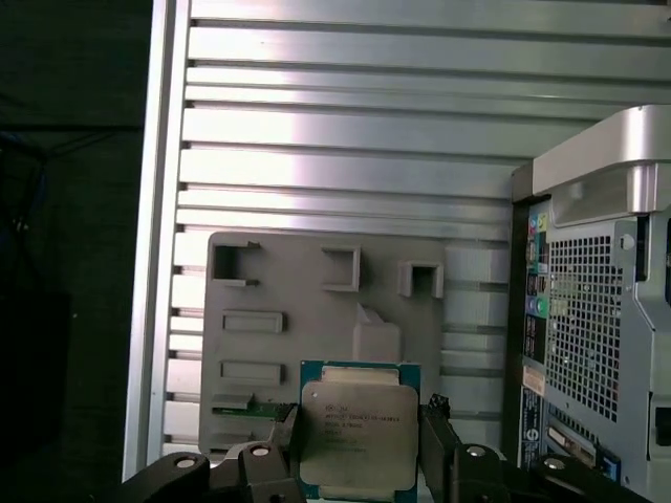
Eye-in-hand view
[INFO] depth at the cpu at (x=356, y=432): 15.1 centimeters.
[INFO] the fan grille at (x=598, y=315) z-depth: 26.1 centimeters.
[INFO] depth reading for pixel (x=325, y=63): 39.2 centimeters.
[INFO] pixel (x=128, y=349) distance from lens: 122.7 centimeters.
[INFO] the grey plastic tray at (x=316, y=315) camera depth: 38.1 centimeters.
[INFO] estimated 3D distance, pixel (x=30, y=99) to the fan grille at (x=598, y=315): 158.4 centimeters.
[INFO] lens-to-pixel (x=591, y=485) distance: 9.8 centimeters.
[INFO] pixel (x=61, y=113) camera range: 126.2 centimeters.
